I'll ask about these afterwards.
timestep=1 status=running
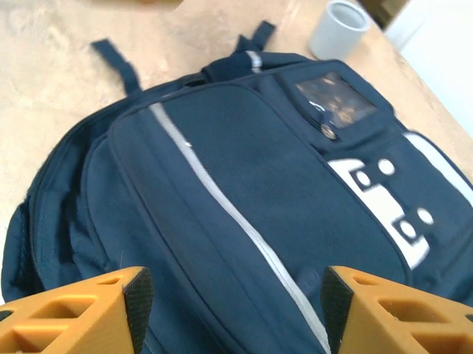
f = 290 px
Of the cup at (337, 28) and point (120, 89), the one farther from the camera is the cup at (337, 28).
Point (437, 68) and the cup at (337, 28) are 10.9 in apart.
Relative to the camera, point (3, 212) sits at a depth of 10.5 in.
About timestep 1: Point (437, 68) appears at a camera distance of 22.5 in.
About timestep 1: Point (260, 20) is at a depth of 20.5 in.
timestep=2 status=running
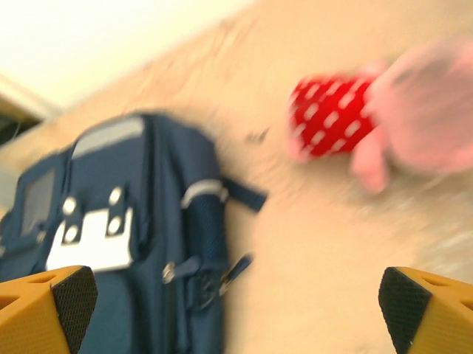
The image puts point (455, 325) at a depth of 2.5 in.
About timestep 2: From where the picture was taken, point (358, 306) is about 9.3 in away.
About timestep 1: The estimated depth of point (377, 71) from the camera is 21.2 in.
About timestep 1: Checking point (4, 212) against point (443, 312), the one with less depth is point (443, 312).
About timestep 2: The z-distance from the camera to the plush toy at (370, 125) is 9.3 in.
